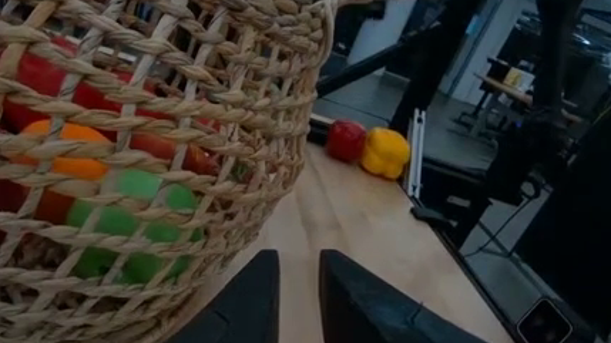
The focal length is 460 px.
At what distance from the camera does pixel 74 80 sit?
17.7 cm

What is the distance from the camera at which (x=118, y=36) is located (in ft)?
0.610

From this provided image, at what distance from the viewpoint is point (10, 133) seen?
0.177 meters

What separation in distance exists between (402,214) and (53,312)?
1.561 feet

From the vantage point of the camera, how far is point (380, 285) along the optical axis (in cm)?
8.7

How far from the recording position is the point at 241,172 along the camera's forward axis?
0.828 ft

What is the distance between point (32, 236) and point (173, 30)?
11.0cm

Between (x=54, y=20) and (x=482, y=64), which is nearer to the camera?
(x=54, y=20)

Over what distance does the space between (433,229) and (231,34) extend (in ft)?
1.494

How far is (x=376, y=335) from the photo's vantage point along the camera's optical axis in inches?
2.74

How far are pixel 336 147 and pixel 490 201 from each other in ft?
1.181

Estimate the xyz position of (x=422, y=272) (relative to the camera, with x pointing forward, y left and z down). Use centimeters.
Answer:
(48.8, -12.0, 10.6)

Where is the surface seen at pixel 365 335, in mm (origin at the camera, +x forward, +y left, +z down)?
(75, -10, 27)

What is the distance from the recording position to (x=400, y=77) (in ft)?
2.657

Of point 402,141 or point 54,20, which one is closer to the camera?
point 54,20

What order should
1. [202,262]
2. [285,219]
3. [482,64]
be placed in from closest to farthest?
[202,262] < [285,219] < [482,64]

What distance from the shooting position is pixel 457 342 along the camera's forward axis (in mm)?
65
